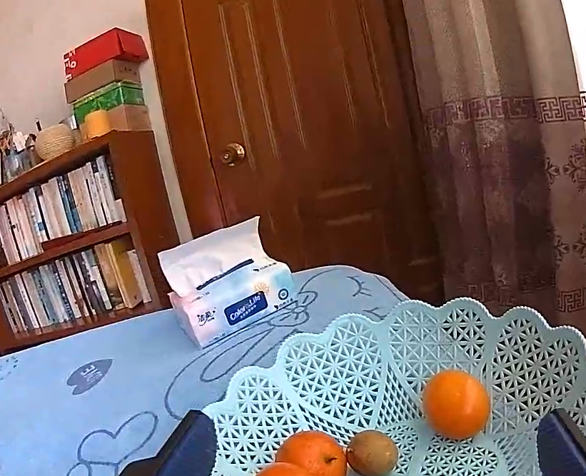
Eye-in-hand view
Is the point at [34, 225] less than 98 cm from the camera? no
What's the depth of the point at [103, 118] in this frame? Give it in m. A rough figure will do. 1.18 m
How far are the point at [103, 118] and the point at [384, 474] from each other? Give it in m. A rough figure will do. 1.25 m
